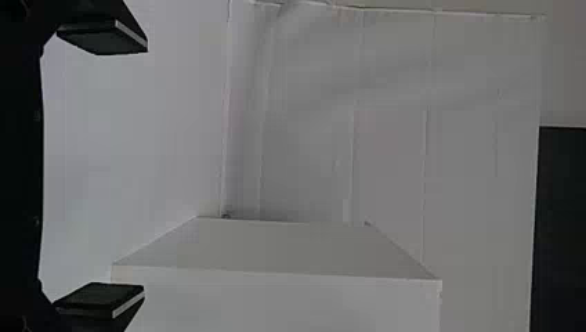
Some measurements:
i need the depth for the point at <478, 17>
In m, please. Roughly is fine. Around 0.95 meters
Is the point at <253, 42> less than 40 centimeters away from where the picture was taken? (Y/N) N
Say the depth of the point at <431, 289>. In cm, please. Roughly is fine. Around 36 centimeters
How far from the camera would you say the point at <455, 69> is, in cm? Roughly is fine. Around 95 centimeters
